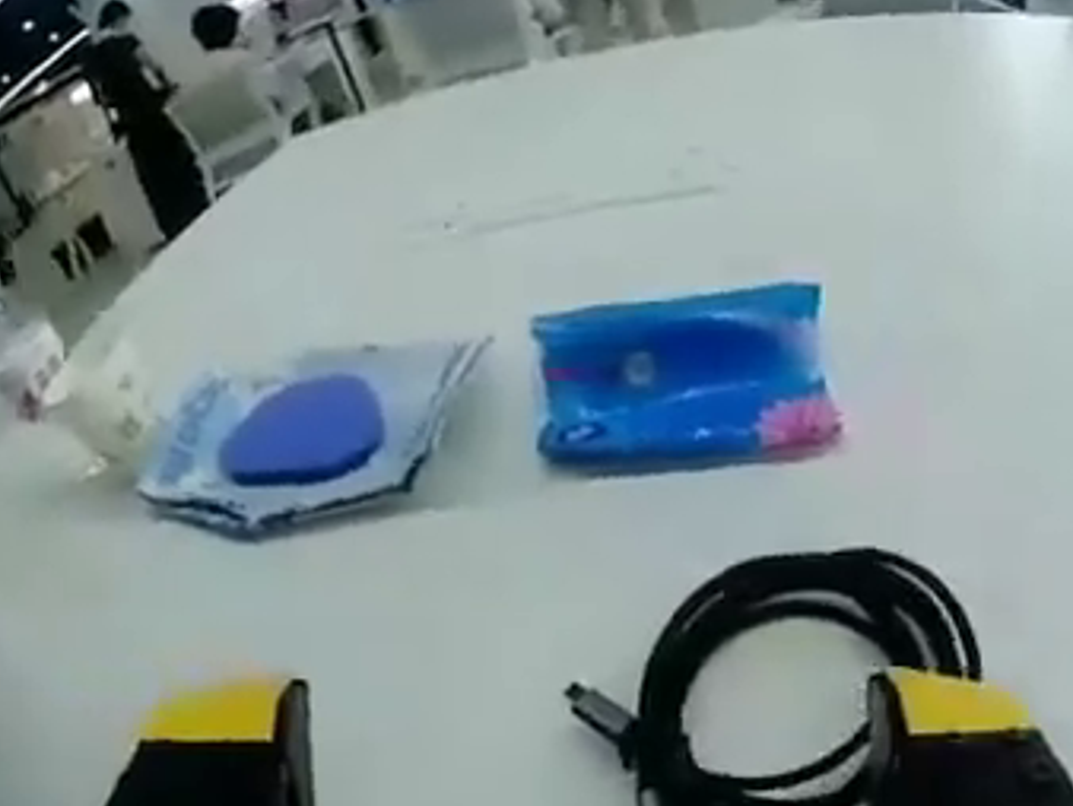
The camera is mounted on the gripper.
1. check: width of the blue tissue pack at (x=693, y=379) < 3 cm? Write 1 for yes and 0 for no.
0
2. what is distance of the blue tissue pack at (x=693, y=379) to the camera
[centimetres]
28.6
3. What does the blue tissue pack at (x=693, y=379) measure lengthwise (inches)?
4.6
